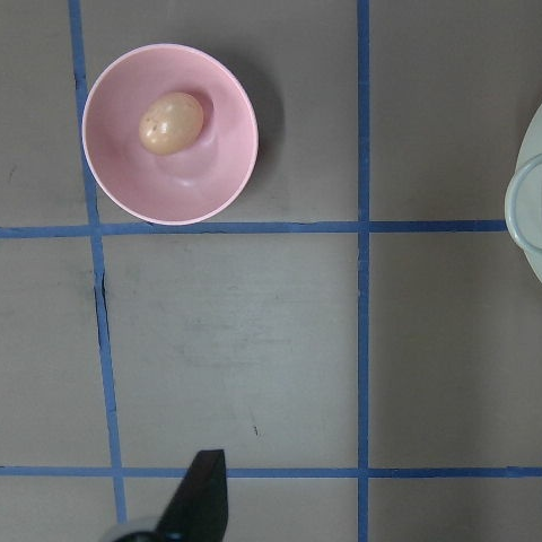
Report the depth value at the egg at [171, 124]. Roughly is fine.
0.43 m.
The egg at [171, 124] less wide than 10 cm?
Yes.
